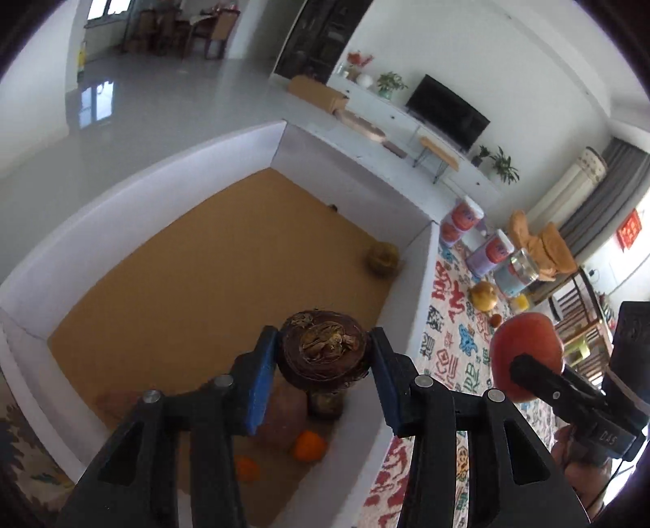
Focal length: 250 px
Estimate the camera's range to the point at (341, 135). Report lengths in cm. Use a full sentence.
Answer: In this image, the depth of the point at (341, 135) is roughly 208.1 centimeters.
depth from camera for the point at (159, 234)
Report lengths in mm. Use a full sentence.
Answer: From where the picture was taken, the point at (159, 234) is about 263 millimeters away.
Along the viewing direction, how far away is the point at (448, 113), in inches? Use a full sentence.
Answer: The camera is separated from the point at (448, 113) by 82.6 inches.
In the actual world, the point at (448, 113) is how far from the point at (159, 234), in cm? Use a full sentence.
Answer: Measured point to point, the point at (448, 113) and the point at (159, 234) are 293.4 centimeters apart.
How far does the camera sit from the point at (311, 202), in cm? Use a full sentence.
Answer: The depth of the point at (311, 202) is 42.0 centimeters.
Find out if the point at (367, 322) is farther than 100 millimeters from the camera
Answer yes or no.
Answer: yes
